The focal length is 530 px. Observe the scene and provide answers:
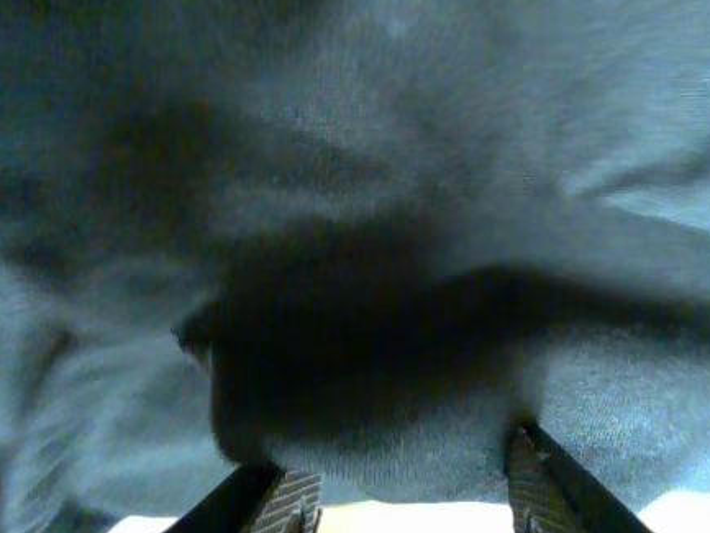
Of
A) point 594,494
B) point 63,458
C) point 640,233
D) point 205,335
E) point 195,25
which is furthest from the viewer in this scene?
point 63,458

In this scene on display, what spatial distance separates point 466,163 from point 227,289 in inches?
2.37

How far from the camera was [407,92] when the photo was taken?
0.090 m

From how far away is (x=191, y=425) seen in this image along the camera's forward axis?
15.5cm

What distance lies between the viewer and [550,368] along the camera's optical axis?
12.6 cm

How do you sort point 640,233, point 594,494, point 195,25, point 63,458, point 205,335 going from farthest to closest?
point 63,458 > point 205,335 > point 640,233 > point 195,25 > point 594,494

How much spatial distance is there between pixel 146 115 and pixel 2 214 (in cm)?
3.8

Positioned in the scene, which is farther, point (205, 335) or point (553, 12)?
point (205, 335)

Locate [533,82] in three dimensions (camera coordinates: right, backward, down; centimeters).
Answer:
(3.1, -8.7, -3.1)

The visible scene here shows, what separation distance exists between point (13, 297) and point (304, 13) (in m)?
0.093

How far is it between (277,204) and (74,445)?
3.79 inches

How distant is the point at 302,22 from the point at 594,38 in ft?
0.153

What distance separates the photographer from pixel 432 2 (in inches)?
3.10

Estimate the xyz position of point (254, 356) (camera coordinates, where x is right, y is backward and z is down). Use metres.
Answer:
(-0.023, -0.131, 0.021)

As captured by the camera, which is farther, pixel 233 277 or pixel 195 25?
pixel 233 277

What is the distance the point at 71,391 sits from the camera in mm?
141

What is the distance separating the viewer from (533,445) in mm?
80

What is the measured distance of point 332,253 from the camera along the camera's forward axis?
11.5 centimetres

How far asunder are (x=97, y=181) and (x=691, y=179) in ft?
0.381

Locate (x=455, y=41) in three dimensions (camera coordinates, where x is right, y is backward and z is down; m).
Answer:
(0.016, -0.083, -0.036)

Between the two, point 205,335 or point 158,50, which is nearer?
point 158,50

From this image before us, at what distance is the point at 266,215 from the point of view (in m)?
0.110

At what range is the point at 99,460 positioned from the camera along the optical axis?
16.0cm
